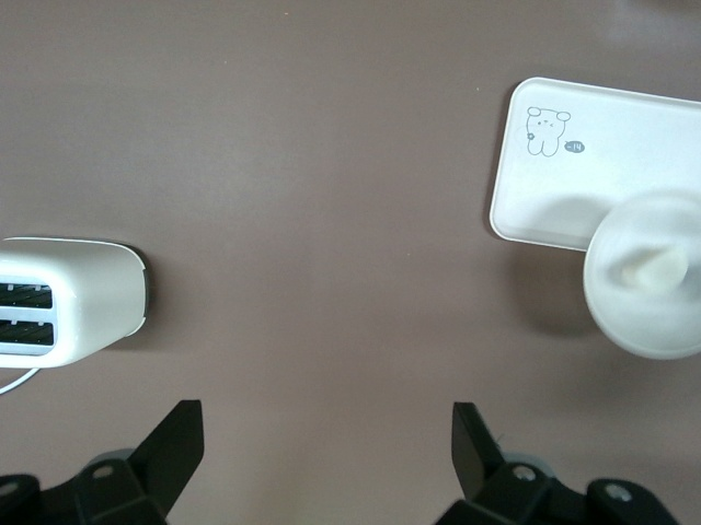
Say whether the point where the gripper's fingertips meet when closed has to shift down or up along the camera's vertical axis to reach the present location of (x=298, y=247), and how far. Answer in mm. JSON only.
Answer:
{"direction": "up", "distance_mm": 90}

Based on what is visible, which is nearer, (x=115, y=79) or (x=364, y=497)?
(x=115, y=79)

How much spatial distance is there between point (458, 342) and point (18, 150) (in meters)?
0.675

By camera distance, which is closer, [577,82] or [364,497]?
[577,82]

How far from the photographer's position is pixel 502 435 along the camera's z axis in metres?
0.636

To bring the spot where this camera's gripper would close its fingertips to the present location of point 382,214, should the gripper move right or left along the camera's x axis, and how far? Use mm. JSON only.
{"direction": "right", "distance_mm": 51}

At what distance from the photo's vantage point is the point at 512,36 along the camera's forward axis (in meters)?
0.564

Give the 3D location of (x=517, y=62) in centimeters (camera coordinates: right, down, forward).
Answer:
(22.1, -27.6, 56.8)

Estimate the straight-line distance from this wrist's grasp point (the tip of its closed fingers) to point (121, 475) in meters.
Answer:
0.076

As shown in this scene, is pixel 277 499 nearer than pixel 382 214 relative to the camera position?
No

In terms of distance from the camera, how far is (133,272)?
22.33 inches

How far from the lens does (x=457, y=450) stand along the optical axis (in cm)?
14.0

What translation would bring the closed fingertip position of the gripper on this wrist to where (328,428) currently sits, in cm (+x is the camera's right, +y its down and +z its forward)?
(-2.8, 18.0, 47.1)

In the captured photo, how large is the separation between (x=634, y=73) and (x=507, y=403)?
1.616ft

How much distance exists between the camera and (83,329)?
1.539 ft

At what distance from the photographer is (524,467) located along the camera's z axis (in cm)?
10.5

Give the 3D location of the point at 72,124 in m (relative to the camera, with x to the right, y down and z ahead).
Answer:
(-0.386, -0.197, 0.577)

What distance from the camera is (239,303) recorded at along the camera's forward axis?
0.610 meters

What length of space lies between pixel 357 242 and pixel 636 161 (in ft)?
1.316

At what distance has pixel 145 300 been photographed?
1.950 feet

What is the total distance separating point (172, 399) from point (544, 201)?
61.0 centimetres

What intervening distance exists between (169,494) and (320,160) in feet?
1.670

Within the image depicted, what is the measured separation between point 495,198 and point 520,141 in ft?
0.273

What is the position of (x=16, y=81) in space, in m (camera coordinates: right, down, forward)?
(-0.455, -0.251, 0.570)

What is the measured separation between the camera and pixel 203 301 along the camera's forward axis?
2.001 feet
